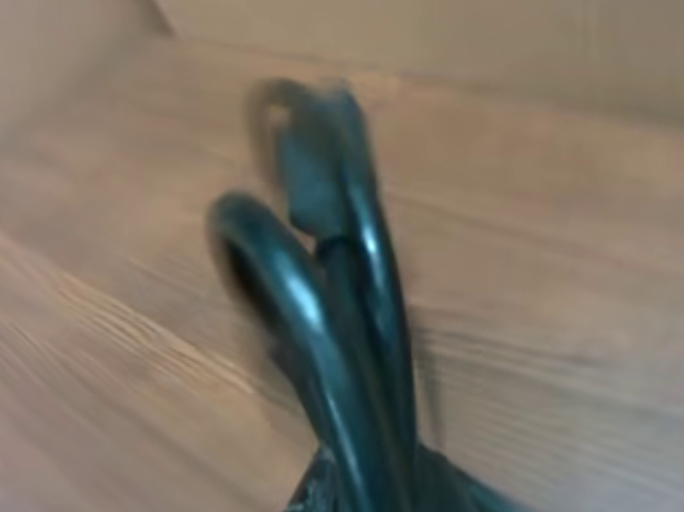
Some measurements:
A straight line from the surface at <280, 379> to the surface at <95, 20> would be 71.7 cm long.
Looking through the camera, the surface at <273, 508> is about 49.6 cm away.
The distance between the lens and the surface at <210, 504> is 51.7 cm.
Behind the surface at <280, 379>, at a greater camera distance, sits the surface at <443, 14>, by 12.7 cm.
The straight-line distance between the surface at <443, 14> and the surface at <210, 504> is 49.1 cm.
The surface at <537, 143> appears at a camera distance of 64.7 cm.
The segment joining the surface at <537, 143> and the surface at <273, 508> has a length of 38.7 cm.
